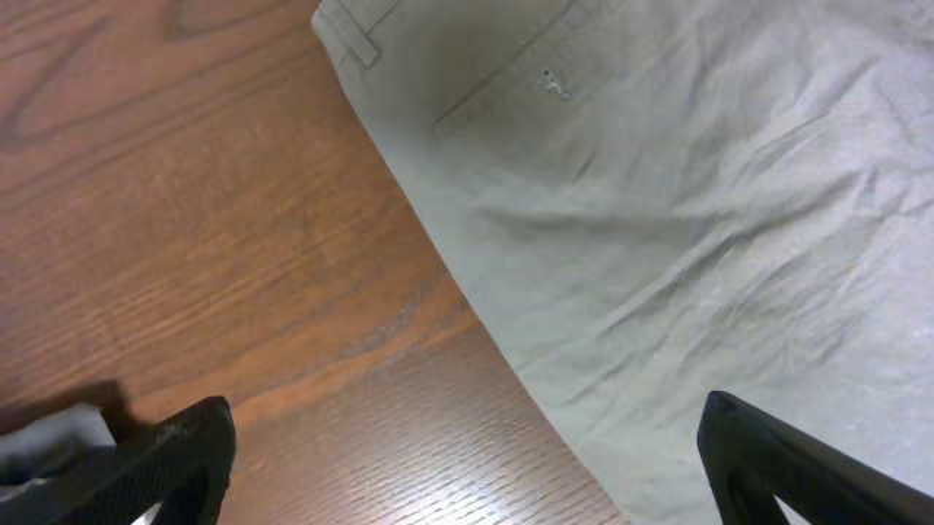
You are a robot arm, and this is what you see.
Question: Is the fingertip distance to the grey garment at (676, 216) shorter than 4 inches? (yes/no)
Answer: no

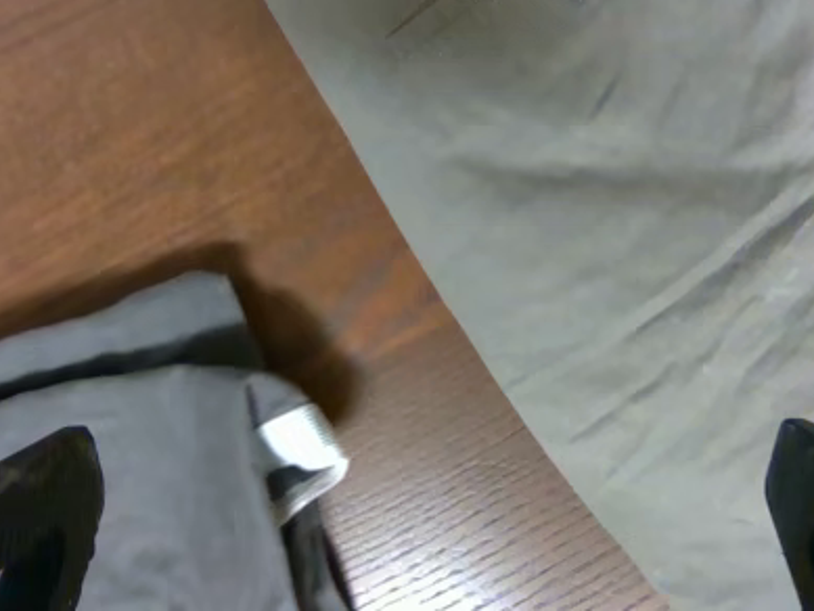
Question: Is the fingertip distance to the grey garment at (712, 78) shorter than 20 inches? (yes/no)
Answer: yes

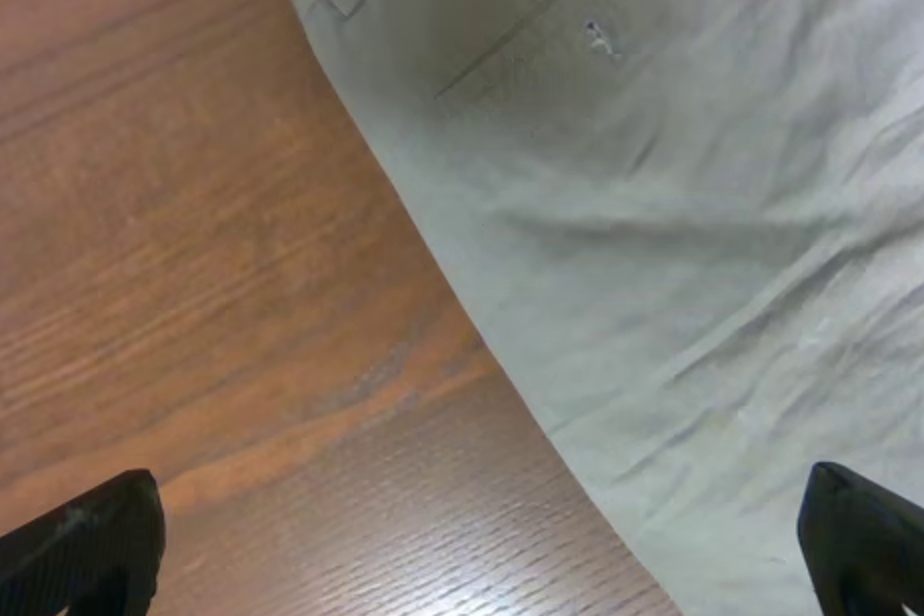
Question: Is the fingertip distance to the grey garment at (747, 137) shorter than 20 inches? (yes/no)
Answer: yes

